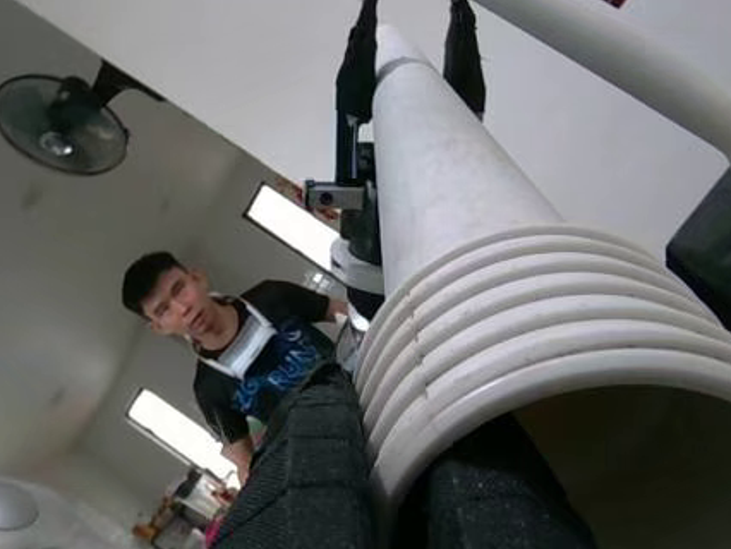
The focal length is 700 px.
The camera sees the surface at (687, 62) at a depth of 0.505 metres.
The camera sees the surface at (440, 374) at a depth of 0.071 metres.
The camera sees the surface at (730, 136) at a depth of 0.494 metres.
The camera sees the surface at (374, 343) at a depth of 0.087 metres.
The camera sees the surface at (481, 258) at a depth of 0.081 metres.
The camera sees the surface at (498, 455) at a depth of 0.066 metres.
